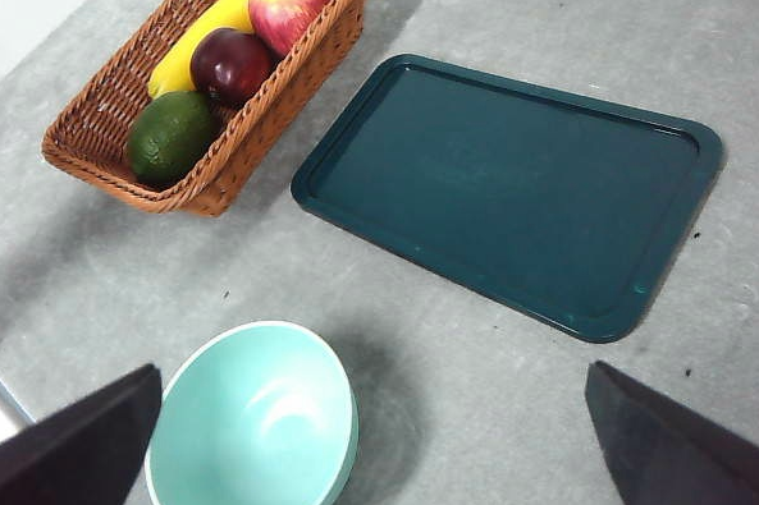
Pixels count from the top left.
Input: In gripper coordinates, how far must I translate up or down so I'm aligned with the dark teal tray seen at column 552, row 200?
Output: Down by 3.9 cm
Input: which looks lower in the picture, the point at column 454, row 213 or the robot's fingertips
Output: The robot's fingertips
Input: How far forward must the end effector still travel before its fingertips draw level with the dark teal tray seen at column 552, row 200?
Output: 25.7 cm
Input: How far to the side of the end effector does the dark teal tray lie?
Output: Right by 11.6 cm
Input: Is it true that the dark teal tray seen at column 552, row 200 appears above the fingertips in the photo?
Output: Yes
